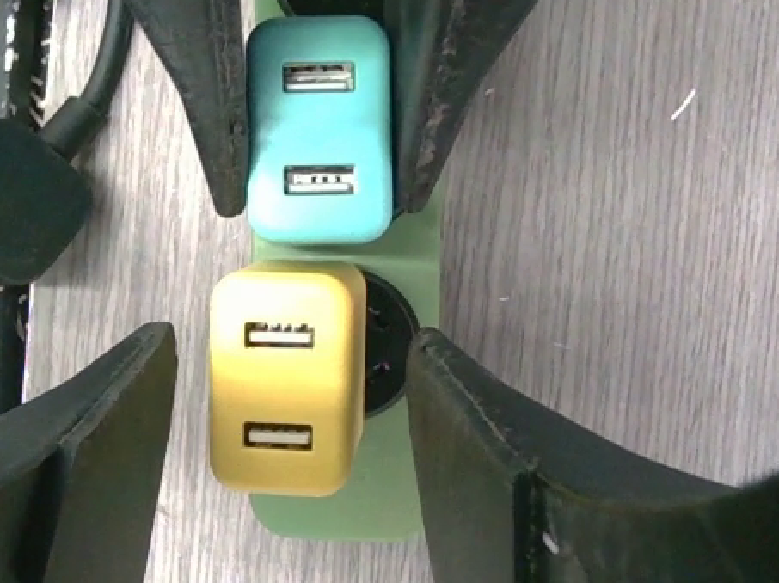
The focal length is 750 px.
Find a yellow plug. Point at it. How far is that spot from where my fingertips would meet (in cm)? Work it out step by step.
Where the fingertips would meet: at (285, 342), depth ≈ 14.9 cm
Yellow plug: at (286, 306), depth ≈ 13.0 cm
Ahead = object depth − fingertip depth = 13.0 − 14.9 = -1.9 cm
Right of the fingertips ≈ 0.1 cm
Down from the fingertips ≈ -0.8 cm
Straight-line distance = √(ahead² + right² + down²) = √((-1.9)² + 0.1² + (-0.8)²) = 2.1 cm
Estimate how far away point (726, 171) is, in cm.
19.7
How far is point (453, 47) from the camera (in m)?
0.10
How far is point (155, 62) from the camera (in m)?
0.21
